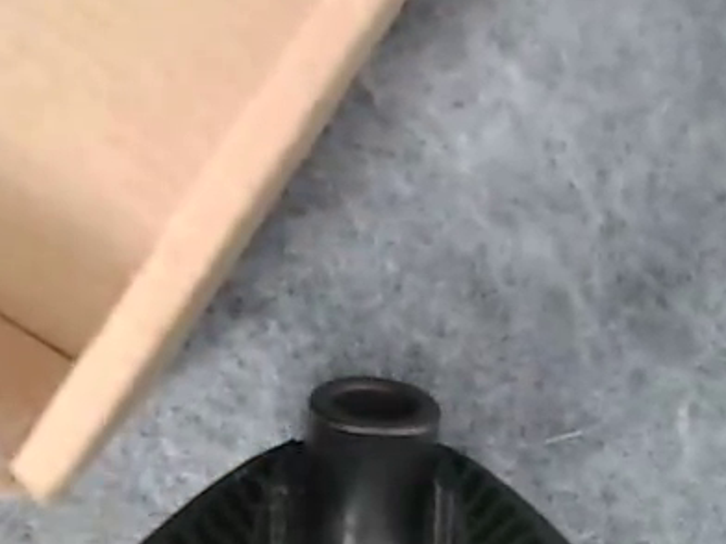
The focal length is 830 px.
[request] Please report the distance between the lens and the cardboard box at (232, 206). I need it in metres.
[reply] The cardboard box at (232, 206) sits about 0.086 metres away.
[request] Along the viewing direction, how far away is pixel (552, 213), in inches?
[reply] The depth is 5.0 inches.
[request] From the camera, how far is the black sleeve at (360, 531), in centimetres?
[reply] It's roughly 10.9 centimetres from the lens.
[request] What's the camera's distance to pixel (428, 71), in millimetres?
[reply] Pixel (428, 71) sits about 126 millimetres away.
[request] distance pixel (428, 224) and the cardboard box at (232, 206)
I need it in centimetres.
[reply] Approximately 4.8 centimetres.
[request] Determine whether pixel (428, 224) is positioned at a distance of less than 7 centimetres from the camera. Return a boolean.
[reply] False
